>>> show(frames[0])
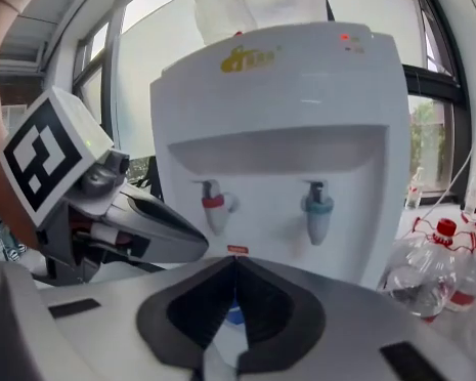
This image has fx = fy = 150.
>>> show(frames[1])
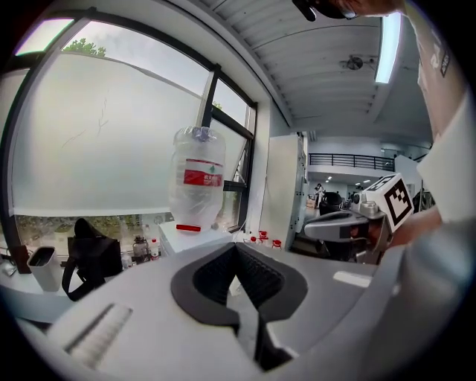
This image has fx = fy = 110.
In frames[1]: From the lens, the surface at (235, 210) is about 72 inches away.
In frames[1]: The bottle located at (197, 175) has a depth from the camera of 16 inches.
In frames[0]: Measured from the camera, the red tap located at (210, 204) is 7 inches away.
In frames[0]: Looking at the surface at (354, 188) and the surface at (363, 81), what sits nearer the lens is the surface at (363, 81).
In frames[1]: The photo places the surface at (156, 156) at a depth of 31 inches.
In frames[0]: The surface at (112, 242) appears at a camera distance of 4 inches.
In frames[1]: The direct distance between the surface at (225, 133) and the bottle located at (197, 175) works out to 46 inches.
